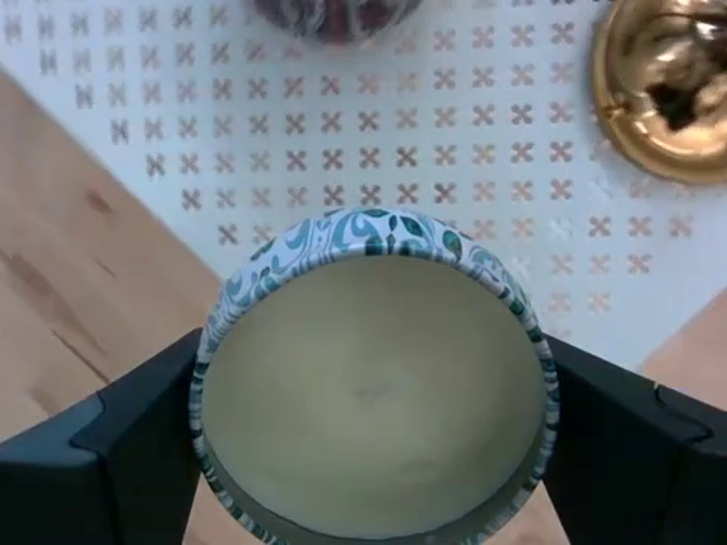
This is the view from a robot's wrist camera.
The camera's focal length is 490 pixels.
Seen from the camera, pixel (x=656, y=99) lies at a depth of 0.140 m.
Seen from the camera, pixel (x=714, y=37) lies at a depth of 0.132 m.
In camera coordinates, pixel (x=127, y=288) has a depth of 0.288 m.
The distance between the lens and pixel (x=146, y=61) is 0.145 m.
The camera is separated from pixel (x=265, y=233) by 0.150 m.
